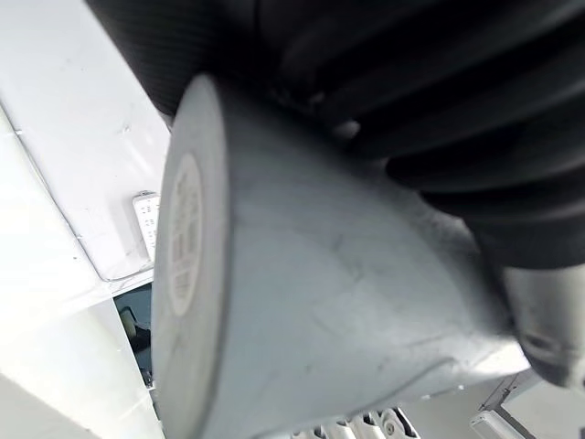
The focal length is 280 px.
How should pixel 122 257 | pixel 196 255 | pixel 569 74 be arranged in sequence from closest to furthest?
pixel 569 74 → pixel 196 255 → pixel 122 257

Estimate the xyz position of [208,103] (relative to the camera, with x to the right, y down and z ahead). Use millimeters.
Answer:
(-20, -27, 61)

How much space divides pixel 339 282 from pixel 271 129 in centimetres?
3.7

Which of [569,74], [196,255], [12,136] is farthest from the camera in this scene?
[12,136]

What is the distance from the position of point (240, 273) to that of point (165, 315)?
39mm

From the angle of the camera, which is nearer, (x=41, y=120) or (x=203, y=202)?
(x=203, y=202)

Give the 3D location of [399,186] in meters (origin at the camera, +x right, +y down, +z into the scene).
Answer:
(0.025, -0.010, 0.070)

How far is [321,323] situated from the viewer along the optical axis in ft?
0.20

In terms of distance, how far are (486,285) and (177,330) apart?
3.34 inches

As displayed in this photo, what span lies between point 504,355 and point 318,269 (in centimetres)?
6.7

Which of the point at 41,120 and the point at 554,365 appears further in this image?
the point at 41,120

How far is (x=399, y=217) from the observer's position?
0.07 metres

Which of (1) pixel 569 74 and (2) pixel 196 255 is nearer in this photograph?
(1) pixel 569 74

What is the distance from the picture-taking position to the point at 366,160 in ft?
0.22

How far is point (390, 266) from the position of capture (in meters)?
0.07

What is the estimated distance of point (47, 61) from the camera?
460 mm

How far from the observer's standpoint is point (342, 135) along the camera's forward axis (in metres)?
0.07

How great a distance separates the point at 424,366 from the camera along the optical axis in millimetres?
73

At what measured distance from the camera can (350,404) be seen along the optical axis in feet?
0.22

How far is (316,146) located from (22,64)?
0.64 m

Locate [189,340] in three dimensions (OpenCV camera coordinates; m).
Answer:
(-0.025, 0.026, 0.062)

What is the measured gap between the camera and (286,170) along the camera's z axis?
6.0cm
